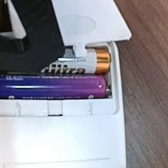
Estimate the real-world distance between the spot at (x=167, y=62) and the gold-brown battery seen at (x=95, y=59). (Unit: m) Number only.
0.047
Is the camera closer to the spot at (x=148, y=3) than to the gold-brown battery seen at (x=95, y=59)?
No
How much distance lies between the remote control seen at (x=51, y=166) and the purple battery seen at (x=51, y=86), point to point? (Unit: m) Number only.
0.028
